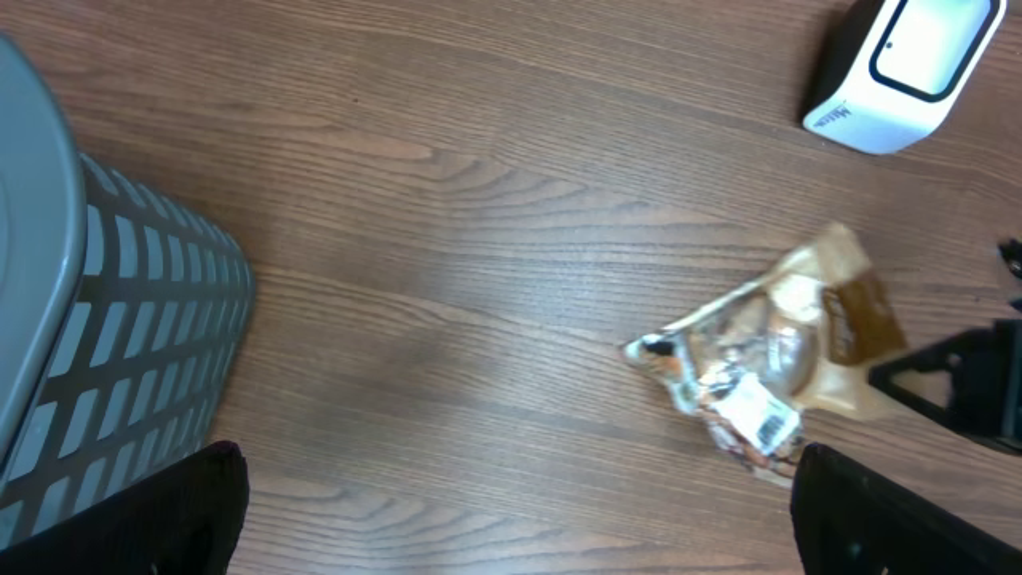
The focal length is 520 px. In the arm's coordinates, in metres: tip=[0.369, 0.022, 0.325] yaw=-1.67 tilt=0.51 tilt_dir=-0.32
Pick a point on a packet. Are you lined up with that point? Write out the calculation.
Packet: pixel (768, 356)
Spot straight below the gripper: (463, 345)
Offset right in the image ~ 0.261 m
Offset up in the image ~ -0.009 m
Image right, in the arm's axes = (cos(yaw), sin(yaw)) = (cos(-1.67), sin(-1.67)) = (-0.099, -0.995)
Image up, in the arm's axes = (-sin(yaw), cos(yaw)) = (0.995, -0.099)
Move = offset right * image right + offset up * image up = 0.261 * (-0.099, -0.995) + (-0.009) * (0.995, -0.099) = (-0.035, -0.259) m
Target = tip + move = (0.369, 0.022) + (-0.035, -0.259) = (0.334, -0.237) m
Length of the move = sqrt((-0.035)**2 + (-0.259)**2) = 0.261 m
Lined up (within 0.02 m)? 0.261 >= 0.02, so no
